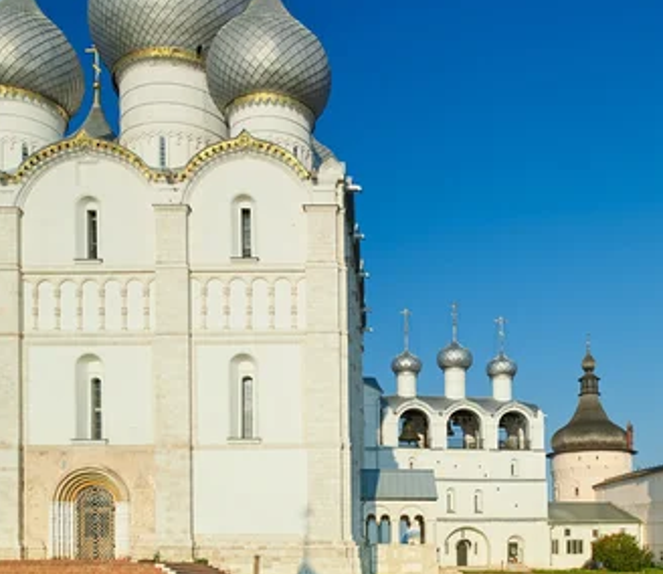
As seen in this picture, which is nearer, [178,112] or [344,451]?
[344,451]

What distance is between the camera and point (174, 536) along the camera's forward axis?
2646cm

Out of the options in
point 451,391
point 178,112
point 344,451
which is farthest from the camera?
point 451,391

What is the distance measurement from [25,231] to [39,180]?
1.35m

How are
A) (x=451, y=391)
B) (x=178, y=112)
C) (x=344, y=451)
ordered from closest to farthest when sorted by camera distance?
1. (x=344, y=451)
2. (x=178, y=112)
3. (x=451, y=391)

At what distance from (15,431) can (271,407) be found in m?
6.28

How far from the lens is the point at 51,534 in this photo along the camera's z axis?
26817mm

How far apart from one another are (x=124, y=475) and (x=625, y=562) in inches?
1102

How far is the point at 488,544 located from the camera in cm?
5240

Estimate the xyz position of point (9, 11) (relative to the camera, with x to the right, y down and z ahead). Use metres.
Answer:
(-9.16, -7.86, 31.28)

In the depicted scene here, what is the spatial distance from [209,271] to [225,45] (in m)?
7.04

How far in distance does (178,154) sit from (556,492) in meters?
39.9

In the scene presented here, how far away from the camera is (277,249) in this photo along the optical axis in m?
27.7

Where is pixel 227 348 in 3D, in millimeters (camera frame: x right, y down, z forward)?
(-2591, 1537, 27274)

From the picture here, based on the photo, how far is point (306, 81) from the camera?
31.0 meters

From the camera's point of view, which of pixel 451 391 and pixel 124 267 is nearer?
pixel 124 267

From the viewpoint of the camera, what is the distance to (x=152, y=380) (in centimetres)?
2727

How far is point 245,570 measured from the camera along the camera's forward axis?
2641 centimetres

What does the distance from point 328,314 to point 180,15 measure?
10.5 m

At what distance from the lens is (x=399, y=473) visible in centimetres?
4158

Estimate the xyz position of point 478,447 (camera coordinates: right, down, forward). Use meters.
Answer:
(7.24, 7.93, 53.30)

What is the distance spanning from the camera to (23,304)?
27748 millimetres
